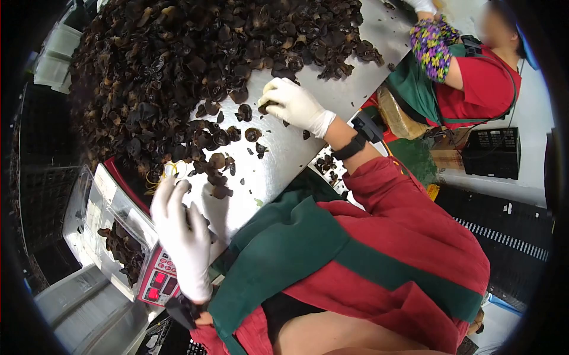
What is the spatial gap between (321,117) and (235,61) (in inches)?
8.82

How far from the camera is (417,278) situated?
11.5 cm

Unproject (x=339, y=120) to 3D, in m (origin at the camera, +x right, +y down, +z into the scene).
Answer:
(0.108, -0.100, 0.319)

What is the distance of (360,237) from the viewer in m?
0.179

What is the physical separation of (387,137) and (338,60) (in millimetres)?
678

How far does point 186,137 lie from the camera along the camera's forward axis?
0.347 m

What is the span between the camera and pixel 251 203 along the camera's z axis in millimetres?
381

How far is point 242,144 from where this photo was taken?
1.218 ft

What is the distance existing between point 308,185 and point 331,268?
242 mm

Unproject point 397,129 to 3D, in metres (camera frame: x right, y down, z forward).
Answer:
(0.543, -0.209, 0.712)

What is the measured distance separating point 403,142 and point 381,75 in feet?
4.057

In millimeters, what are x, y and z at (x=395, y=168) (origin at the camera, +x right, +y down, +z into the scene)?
(205, -10, 283)

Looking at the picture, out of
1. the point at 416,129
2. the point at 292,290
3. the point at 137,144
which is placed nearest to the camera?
the point at 292,290

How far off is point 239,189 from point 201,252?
0.570ft

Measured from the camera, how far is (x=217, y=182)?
36.0cm

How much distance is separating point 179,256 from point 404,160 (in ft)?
5.659

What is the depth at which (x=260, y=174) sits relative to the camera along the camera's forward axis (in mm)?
379

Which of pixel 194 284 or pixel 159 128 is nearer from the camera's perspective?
pixel 194 284

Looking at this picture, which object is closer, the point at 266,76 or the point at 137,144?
the point at 137,144

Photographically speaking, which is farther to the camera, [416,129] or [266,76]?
[416,129]

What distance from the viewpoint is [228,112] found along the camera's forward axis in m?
0.362

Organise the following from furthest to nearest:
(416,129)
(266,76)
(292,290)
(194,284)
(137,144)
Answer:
(416,129), (266,76), (137,144), (194,284), (292,290)

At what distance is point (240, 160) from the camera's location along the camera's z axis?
37.1cm
